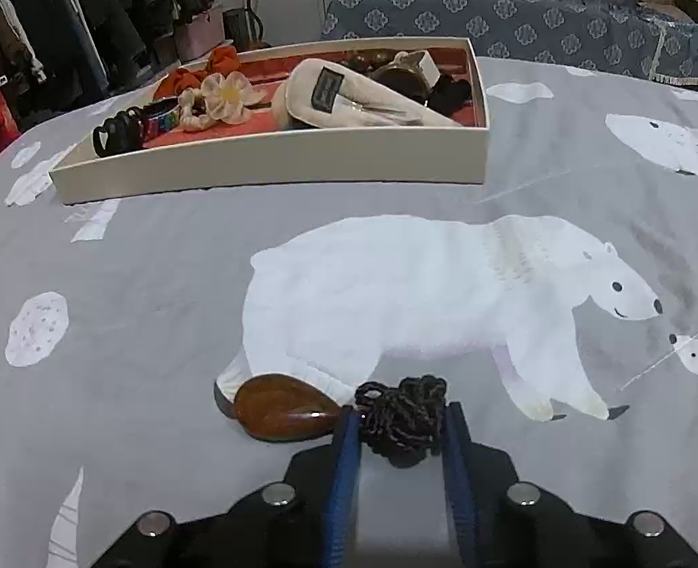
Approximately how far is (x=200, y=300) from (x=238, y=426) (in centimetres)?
7.0

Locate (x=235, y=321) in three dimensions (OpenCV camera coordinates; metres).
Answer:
(-0.048, 0.015, 0.173)

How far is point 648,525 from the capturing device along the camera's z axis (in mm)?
51

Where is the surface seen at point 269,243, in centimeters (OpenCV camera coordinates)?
(-4.0, -2.0, 20.7)

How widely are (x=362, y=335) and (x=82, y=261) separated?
19.2 centimetres

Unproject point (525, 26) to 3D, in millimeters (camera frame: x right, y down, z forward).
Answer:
(597, -937, 1195)

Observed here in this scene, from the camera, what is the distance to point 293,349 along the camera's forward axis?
0.159 meters

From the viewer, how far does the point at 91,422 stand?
145 mm

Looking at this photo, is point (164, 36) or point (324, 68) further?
point (164, 36)

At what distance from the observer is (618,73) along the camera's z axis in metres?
1.204

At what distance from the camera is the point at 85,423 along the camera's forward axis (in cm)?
14.5

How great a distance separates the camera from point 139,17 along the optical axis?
1.630 meters

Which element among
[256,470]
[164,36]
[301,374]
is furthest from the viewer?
[164,36]

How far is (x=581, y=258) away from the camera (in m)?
0.167

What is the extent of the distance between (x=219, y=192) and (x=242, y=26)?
324.5cm

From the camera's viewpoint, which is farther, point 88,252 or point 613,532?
point 88,252

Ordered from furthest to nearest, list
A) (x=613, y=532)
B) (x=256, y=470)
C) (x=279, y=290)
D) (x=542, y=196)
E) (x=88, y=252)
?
(x=88, y=252)
(x=542, y=196)
(x=279, y=290)
(x=256, y=470)
(x=613, y=532)

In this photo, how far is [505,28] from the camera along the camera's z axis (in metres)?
1.218

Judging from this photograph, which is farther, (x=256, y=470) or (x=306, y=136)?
(x=306, y=136)

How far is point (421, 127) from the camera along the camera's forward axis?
0.206m

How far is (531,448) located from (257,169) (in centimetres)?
20.8

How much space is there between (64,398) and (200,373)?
0.075 meters

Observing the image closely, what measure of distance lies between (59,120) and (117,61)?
4.881 feet
